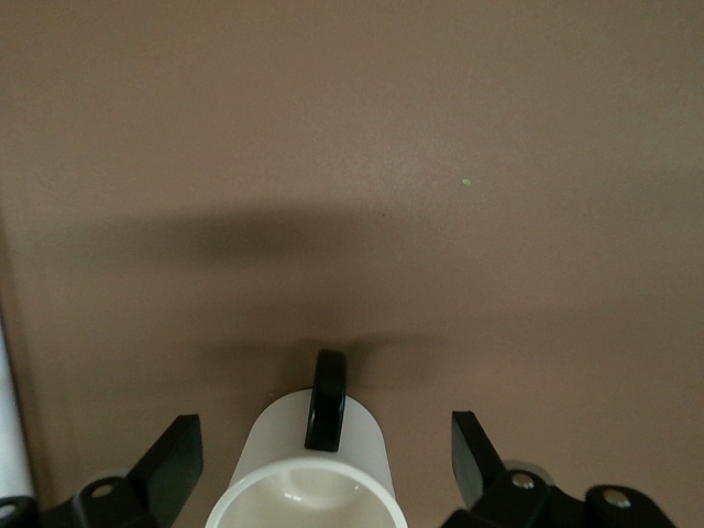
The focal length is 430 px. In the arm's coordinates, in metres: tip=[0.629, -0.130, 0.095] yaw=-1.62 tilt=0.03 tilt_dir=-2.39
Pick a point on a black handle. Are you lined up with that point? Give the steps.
Black handle: at (326, 413)
Spot straight below the gripper: (330, 368)
Error right in the image: about -0.002 m
Error up in the image: about -0.016 m
Image right, in the arm's axes = (cos(yaw), sin(yaw)) = (cos(-1.62), sin(-1.62)) = (-0.049, -0.999)
Image up, in the arm's axes = (-sin(yaw), cos(yaw)) = (0.999, -0.049)
Move = error right * image right + error up * image up = -0.002 * (-0.049, -0.999) + (-0.016) * (0.999, -0.049) = (-0.016, 0.003) m
New position = tip + move = (0.629, -0.130) + (-0.016, 0.003) = (0.613, -0.127) m
Distance to move = sqrt((-0.016)^2 + 0.003^2) = 0.016 m
Lined up (within 0.02 m)? 0.016 < 0.02, so yes
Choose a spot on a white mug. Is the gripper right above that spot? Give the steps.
White mug: at (287, 484)
Spot straight below the gripper: (330, 368)
Error right in the image: about -0.031 m
Error up in the image: about -0.095 m
Image right, in the arm's axes = (cos(yaw), sin(yaw)) = (cos(-1.62), sin(-1.62)) = (-0.049, -0.999)
Image up, in the arm's axes = (-sin(yaw), cos(yaw)) = (0.999, -0.049)
Move = error right * image right + error up * image up = -0.031 * (-0.049, -0.999) + (-0.095) * (0.999, -0.049) = (-0.093, 0.036) m
New position = tip + move = (0.629, -0.130) + (-0.093, 0.036) = (0.536, -0.094) m
Distance to move = sqrt((-0.093)^2 + 0.036^2) = 0.100 m
Lined up (within 0.02 m)? 0.100 >= 0.02, so no
